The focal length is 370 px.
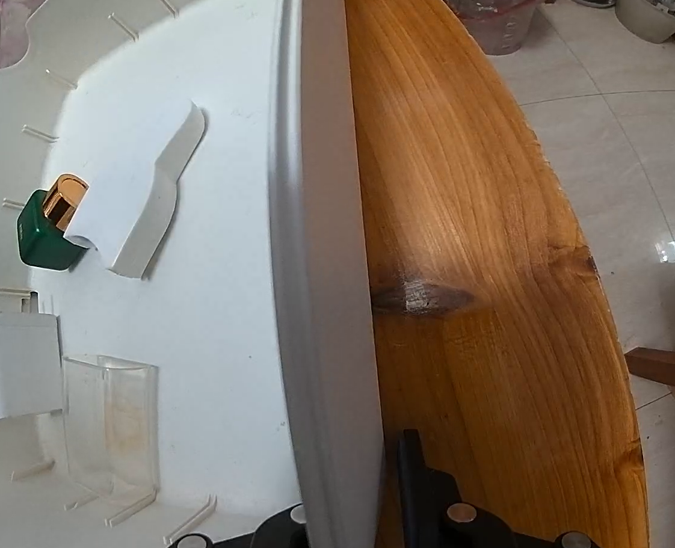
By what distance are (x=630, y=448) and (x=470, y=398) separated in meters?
0.072

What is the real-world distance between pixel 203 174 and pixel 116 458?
14.7 cm

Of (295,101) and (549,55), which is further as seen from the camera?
(549,55)

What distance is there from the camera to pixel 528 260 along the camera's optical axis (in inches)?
4.77

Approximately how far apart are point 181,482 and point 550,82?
3.549 feet

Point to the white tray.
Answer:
(317, 222)

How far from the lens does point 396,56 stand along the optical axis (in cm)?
15.0

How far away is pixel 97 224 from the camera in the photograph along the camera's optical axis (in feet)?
0.480

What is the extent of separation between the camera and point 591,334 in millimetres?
110

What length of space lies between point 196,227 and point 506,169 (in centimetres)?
12.9

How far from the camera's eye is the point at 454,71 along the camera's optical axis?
14.1cm

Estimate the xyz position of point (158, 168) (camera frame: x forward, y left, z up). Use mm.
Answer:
(148, 80, 50)

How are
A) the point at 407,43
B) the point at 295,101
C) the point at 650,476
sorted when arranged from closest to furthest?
the point at 295,101 → the point at 407,43 → the point at 650,476

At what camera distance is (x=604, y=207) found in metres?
0.691

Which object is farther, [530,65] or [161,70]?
[530,65]

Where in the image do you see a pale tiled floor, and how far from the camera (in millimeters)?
[648, 120], 685 millimeters

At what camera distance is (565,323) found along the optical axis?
0.114 m

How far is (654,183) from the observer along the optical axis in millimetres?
661

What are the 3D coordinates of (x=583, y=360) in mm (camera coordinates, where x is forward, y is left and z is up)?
(110, -88, -28)
